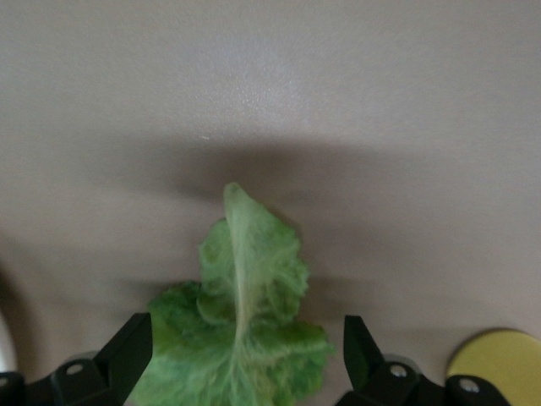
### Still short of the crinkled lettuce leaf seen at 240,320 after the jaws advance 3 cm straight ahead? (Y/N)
N.

